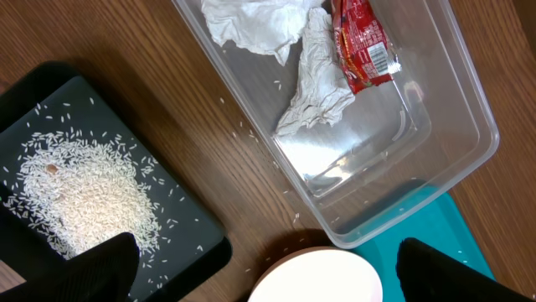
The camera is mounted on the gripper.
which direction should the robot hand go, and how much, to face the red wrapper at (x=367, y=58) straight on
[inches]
right 4.1, up 1.4
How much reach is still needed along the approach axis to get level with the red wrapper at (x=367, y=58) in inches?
9.0
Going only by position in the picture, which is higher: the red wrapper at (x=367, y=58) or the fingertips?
the red wrapper at (x=367, y=58)
